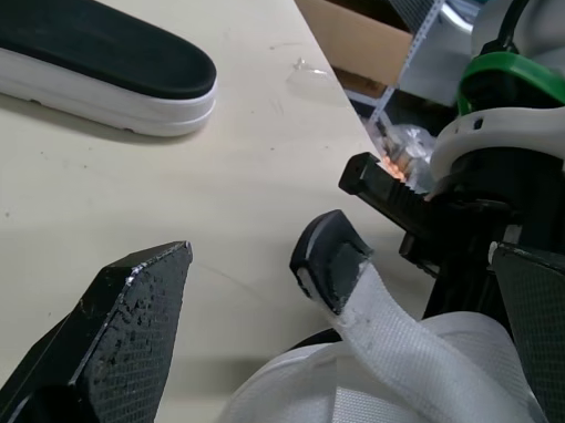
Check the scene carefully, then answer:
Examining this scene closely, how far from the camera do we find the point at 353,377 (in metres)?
0.097

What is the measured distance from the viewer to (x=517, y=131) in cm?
13.5

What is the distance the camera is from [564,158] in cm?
12.9

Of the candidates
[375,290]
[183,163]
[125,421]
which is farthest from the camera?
[183,163]

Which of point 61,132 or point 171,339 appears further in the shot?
point 61,132

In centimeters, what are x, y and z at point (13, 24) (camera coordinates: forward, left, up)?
(21.6, 12.9, 9.0)

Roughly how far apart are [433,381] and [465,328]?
1.06 inches

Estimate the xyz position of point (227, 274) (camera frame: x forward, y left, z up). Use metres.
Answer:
(0.192, 0.024, -0.028)

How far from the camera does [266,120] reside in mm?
298

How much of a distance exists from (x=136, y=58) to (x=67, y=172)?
0.076m

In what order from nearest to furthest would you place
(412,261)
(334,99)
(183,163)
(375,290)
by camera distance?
(375,290)
(412,261)
(183,163)
(334,99)

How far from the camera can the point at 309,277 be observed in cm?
9.7

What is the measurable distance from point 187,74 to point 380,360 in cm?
20.0

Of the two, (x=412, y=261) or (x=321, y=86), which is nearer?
(x=412, y=261)

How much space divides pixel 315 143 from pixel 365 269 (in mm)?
199

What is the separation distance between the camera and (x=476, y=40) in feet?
0.617

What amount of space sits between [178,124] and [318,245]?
0.530 ft

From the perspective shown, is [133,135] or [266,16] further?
[266,16]

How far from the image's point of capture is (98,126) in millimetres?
230

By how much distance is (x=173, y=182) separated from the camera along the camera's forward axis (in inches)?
8.79

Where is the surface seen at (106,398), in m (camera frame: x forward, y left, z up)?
(0.063, 0.025, -0.027)

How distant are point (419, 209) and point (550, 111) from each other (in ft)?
0.170

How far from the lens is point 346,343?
10.0cm
